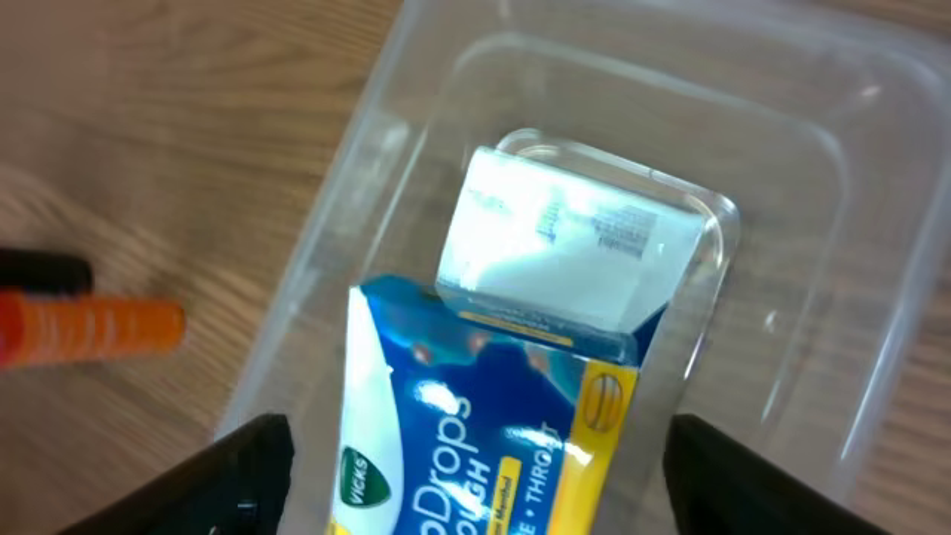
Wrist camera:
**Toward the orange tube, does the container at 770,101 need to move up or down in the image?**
Down

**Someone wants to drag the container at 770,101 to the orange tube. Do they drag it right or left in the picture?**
Left

